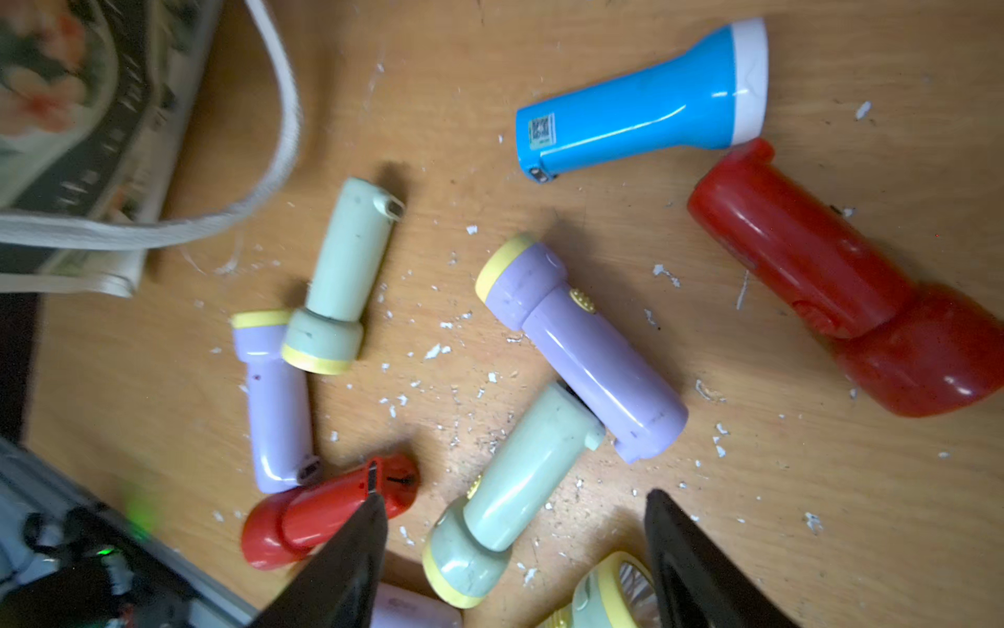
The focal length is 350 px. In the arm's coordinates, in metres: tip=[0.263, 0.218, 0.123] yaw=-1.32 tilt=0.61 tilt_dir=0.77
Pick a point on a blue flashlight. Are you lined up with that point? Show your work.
Blue flashlight: pixel (641, 116)
Going straight down, the gripper lands at: (571, 432)
Gap right in the picture ≈ 0.034 m
Gap up in the picture ≈ 0.142 m
Picture right, in the arm's axes = (cos(yaw), sin(yaw)) = (cos(-1.32), sin(-1.32)) = (0.248, -0.969)
Picture up, in the arm's axes = (-sin(yaw), cos(yaw)) = (0.969, 0.248)
Move = gap right * picture right + gap up * picture up = 0.034 * (0.248, -0.969) + 0.142 * (0.969, 0.248) = (0.146, 0.002) m
Goal = tip + move = (0.263, 0.218) + (0.146, 0.002) = (0.409, 0.220) m
Distance to move = sqrt(0.146^2 + 0.002^2) = 0.146 m
Lined up (within 0.02 m)? 0.146 >= 0.02, so no
